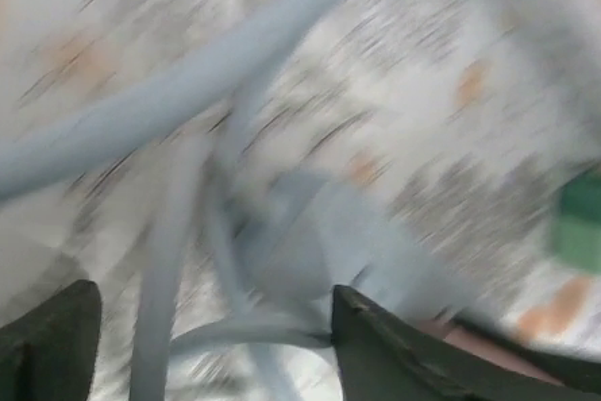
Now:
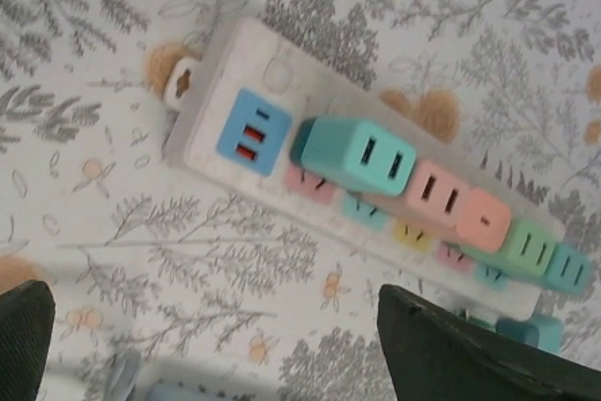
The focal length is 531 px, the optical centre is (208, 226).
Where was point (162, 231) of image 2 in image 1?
out of view
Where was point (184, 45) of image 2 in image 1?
out of view
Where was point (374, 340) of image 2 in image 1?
[499, 185]
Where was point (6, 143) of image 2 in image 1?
out of view
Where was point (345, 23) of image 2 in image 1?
out of view
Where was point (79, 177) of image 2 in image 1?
out of view
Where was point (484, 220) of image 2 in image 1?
out of view
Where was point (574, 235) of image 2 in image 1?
out of view
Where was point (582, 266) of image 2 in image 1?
out of view
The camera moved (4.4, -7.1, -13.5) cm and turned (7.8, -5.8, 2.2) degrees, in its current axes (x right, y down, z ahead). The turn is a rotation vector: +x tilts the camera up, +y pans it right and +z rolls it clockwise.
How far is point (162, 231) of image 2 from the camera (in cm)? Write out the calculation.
In image 1: out of view, so can't triangulate
Depth by eye ≈ 28.4 cm
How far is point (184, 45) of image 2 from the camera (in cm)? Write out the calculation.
In image 1: out of view, so can't triangulate
Depth by eye ≈ 27.0 cm
